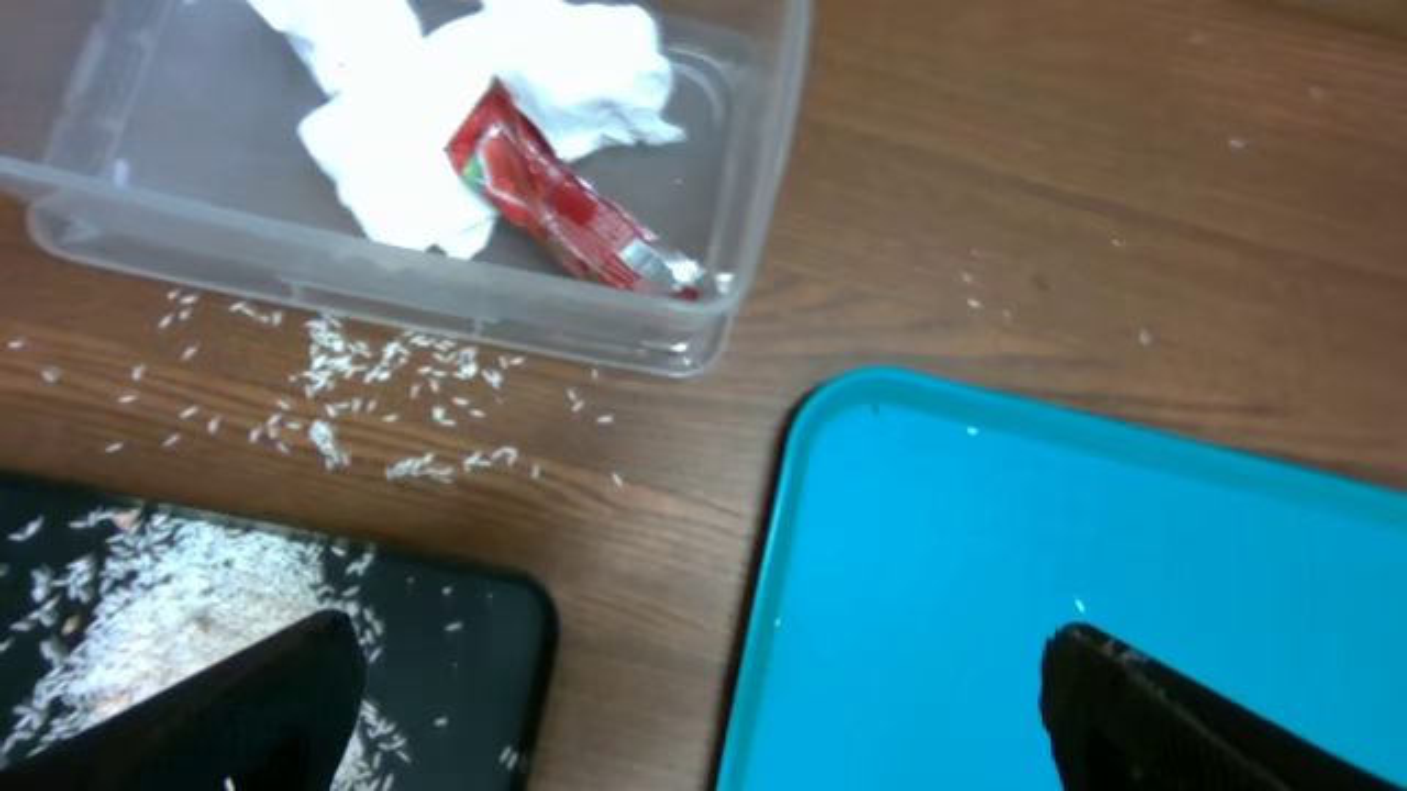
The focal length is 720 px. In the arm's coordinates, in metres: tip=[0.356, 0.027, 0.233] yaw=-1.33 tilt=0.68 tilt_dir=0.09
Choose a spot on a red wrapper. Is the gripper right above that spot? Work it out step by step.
Red wrapper: at (599, 240)
Spot straight below the gripper: (640, 582)
Error right in the picture ≈ -0.024 m
Error up in the picture ≈ 0.148 m
Picture right, in the arm's axes = (cos(yaw), sin(yaw)) = (cos(-1.33), sin(-1.33)) = (0.238, -0.971)
Picture up, in the arm's axes = (-sin(yaw), cos(yaw)) = (0.971, 0.238)
Move = error right * picture right + error up * picture up = -0.024 * (0.238, -0.971) + 0.148 * (0.971, 0.238) = (0.138, 0.059) m
Target = tip + move = (0.356, 0.027) + (0.138, 0.059) = (0.494, 0.086) m
Distance to move = sqrt(0.138^2 + 0.059^2) = 0.150 m
Lined up (within 0.02 m)? 0.150 >= 0.02, so no
